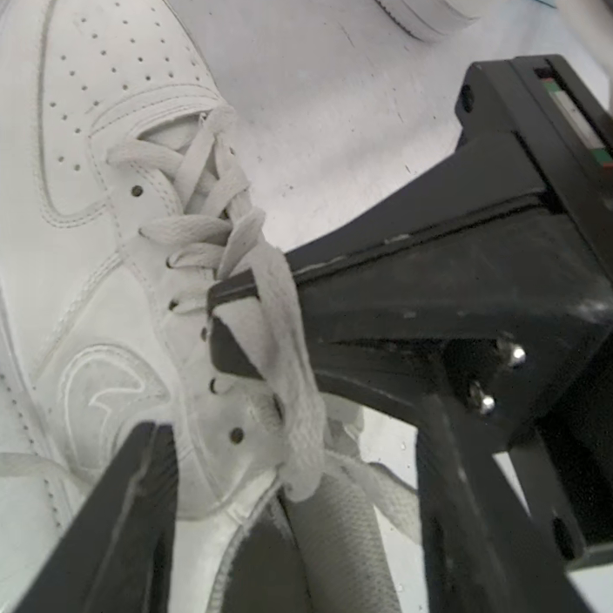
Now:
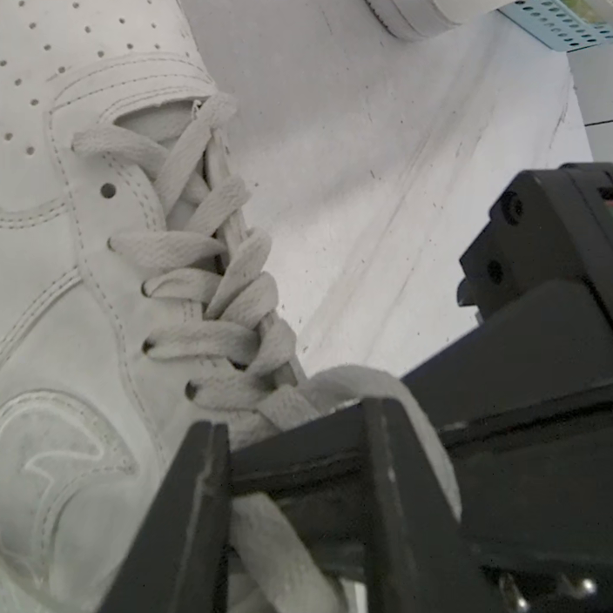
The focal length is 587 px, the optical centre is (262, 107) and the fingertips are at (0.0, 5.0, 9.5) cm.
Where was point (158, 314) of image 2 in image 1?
[179, 280]
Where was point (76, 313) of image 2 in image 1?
[119, 285]
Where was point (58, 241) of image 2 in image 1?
[103, 233]
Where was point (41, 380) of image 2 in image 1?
[97, 338]
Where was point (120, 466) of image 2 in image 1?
[156, 394]
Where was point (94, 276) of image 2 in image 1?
[130, 257]
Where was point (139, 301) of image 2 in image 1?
[165, 272]
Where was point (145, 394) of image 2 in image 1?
[172, 340]
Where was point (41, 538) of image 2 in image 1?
[104, 454]
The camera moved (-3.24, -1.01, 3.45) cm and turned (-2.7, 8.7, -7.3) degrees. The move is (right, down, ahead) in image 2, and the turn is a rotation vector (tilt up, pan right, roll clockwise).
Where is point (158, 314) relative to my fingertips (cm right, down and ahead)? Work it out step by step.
Match in image 1: (179, 280)
Lens distortion: small
With the camera's turn undone = (179, 280) rotated by (2.7, -8.7, 7.3) degrees = (67, 238)
Parallax in x = 67 − 158 = -91 px
Pixels from centre = 67 − 262 = -195 px
Depth = (focal length × move right − pixels from centre × move ahead) ÷ parallax = (587 × (-3.24) − (-195) × 3.45) ÷ (-91) = (-1901.88 − (-672.75)) ÷ (-91) = -1229.13 ÷ (-91) = 13.5 cm
Right of the camera ≈ -2.4 cm
Down from the camera ≈ 4.5 cm
From the fingertips = (right, down, depth) − fingertips = (-2.4, 4.5, 13.5) − (0.0, 5.0, 9.5) = (-2.4, -0.5, 4.0) cm
Between the fingers? no
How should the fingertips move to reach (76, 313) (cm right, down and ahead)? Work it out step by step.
Match in image 1: (119, 285)
Lens distortion: small
With the camera's turn undone = (119, 285) rotated by (2.7, -8.7, 7.3) degrees = (2, 238)
Parallax in y = 238 − 313 = -75 px
Pixels from centre = 238 − 107 = 131 px
Depth = (focal length × move down − pixels from centre × move ahead) ÷ parallax = (587 × (-1.01) − 131 × 3.45) ÷ (-75) = (-592.87 − 451.95) ÷ (-75) = -1044.82 ÷ (-75) = 13.9 cm
Right of the camera ≈ -4.4 cm
Down from the camera ≈ 4.6 cm
From the fingertips = (right, down, depth) − fingertips = (-4.4, 4.6, 13.9) − (0.0, 5.0, 9.5) = (-4.4, -0.4, 4.4) cm
Between the fingers? no
